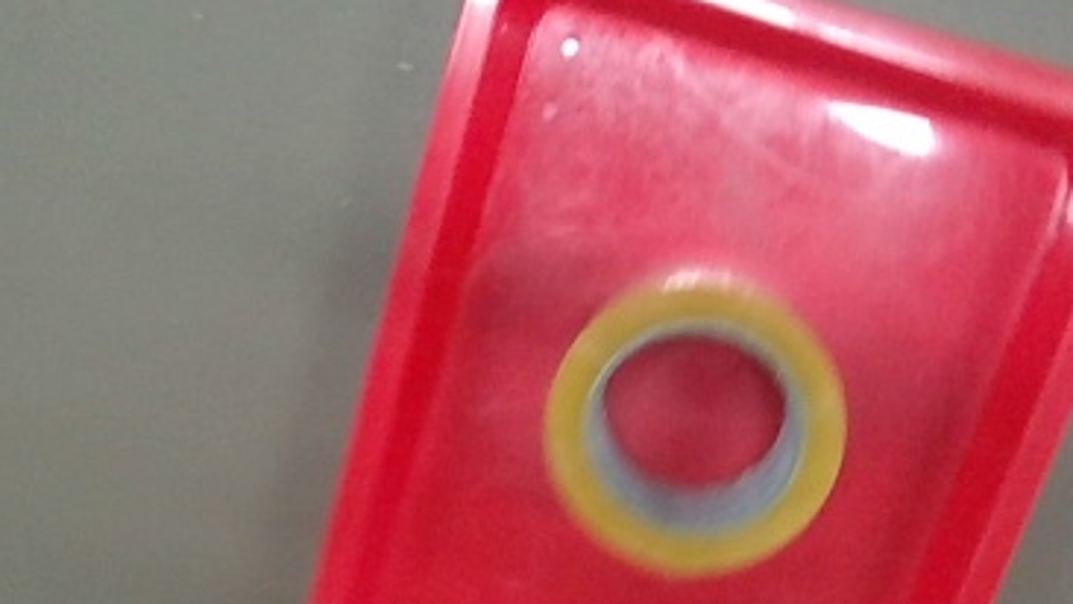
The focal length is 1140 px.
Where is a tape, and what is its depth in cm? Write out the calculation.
Position in the image: (666, 529)
Endpoints: (590, 534), (801, 322)
Apparent size = sqrt((801 - 590)^2 + (534 - 322)^2) = 299 px
Physical size ≈ 11.6 cm
Distance from the camera = focal length * physical size / apparent size = 1140 * 11.6 / 299 = 44.2 cm
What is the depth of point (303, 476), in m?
0.498
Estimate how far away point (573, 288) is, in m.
0.467
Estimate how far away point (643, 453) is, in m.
0.478
